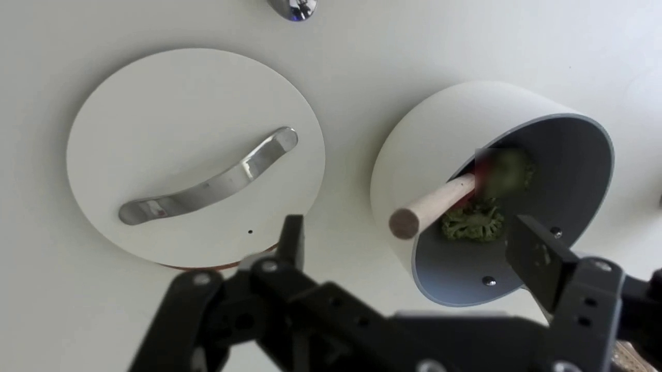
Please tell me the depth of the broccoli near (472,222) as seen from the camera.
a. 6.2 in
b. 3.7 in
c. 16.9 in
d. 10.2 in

c

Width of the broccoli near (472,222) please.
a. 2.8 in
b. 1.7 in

b

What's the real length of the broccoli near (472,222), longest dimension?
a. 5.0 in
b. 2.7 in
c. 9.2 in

b

